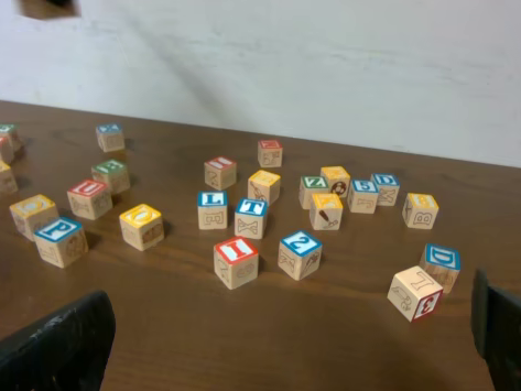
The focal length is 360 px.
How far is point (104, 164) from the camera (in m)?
0.421
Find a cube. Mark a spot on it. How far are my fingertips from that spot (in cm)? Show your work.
Where the fingertips would meet: pixel (288, 325), depth ≈ 9.5 cm
Cube: pixel (416, 290), depth ≈ 29.8 cm
Forward = object depth − fingertip depth = 29.8 − 9.5 = 20.3 cm
Right of the fingertips ≈ 10.7 cm
Down from the fingertips ≈ 4.6 cm
Total distance = √(forward² + right² + down²) = √(20.3² + 10.7² + 4.6²) = 23.4 cm
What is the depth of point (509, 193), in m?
0.521
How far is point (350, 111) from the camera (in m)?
0.588
